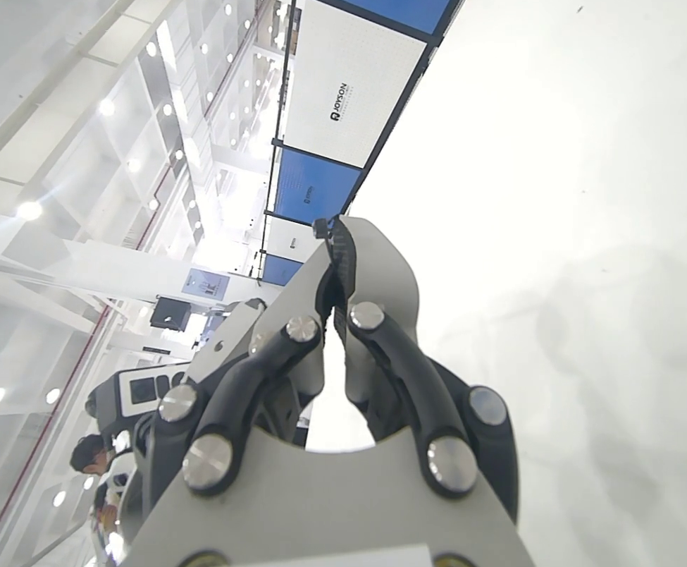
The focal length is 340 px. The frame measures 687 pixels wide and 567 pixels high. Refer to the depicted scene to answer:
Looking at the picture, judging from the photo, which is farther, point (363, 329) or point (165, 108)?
point (165, 108)

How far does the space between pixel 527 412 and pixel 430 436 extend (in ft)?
0.37

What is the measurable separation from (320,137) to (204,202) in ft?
16.01

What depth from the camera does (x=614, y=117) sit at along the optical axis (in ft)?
0.45

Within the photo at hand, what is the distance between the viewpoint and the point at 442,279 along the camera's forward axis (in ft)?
0.84

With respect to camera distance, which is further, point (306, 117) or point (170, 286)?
point (170, 286)

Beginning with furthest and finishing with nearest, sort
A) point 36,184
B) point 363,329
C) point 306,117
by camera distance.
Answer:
1. point 36,184
2. point 306,117
3. point 363,329

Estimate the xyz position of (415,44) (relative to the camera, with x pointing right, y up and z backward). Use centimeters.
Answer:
(52.3, 169.7, -207.0)

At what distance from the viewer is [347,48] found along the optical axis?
84.45 inches

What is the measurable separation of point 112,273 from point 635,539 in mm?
6539

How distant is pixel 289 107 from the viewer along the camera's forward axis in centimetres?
264.7

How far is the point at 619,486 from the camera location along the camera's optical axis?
0.11 m

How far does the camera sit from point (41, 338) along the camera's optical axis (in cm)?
619.3

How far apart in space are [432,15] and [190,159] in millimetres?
6362

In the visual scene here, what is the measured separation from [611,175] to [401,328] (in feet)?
0.41

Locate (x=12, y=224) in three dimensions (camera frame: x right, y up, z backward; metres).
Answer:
(-5.142, 0.926, -4.738)

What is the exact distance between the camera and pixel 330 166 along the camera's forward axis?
3.21 m

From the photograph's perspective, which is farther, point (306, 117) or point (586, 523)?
point (306, 117)

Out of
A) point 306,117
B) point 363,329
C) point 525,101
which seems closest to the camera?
point 363,329

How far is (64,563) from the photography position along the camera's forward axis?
6517 millimetres

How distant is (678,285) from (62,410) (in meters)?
8.82

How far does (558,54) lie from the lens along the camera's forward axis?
0.18 m

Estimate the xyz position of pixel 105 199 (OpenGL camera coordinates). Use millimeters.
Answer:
(-4807, 1723, -6172)
